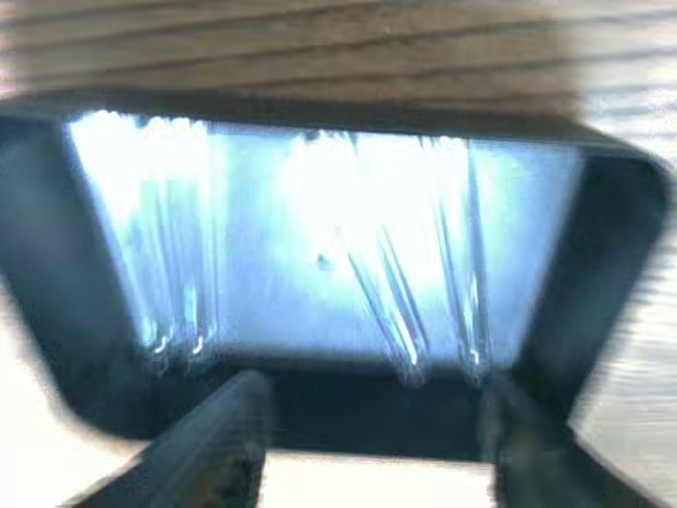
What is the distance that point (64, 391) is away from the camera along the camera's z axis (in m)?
0.171

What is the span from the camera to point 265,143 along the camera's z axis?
0.148 m

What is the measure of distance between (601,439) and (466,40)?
20.9cm

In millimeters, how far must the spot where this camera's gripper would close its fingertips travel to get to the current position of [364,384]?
104

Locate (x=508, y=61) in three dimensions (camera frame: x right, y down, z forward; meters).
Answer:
(0.049, -0.055, 0.128)

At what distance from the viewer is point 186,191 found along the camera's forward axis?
6.28 inches

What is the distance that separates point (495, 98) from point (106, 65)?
11.4 cm

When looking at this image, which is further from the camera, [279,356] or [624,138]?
[279,356]

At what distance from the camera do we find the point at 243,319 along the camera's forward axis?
19.2cm

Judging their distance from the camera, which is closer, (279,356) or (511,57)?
(511,57)

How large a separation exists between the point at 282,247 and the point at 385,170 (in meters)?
0.048

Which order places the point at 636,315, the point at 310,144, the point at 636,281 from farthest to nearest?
the point at 636,315, the point at 310,144, the point at 636,281

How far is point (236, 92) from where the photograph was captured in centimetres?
14.0

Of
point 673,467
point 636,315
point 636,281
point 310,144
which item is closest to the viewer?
point 636,281

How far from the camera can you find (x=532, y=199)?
15.1cm

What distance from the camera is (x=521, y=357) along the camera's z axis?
188 mm

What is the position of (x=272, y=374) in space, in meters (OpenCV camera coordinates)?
(-0.028, 0.052, 0.203)

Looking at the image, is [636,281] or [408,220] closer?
[636,281]

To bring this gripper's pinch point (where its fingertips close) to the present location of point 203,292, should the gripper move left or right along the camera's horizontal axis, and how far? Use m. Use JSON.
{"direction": "left", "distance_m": 0.060}

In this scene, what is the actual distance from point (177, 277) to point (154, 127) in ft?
0.191

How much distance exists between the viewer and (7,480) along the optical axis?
0.925ft

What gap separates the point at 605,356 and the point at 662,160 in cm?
6.6

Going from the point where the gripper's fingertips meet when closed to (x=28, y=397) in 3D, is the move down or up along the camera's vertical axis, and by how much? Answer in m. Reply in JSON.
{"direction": "down", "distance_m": 0.038}

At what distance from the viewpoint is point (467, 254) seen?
0.165 metres

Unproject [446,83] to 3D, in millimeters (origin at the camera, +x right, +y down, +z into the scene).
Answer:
(32, -50, 133)

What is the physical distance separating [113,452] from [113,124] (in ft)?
0.627

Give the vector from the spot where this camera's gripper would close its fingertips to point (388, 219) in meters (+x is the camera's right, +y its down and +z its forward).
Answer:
(0.010, -0.044, 0.062)
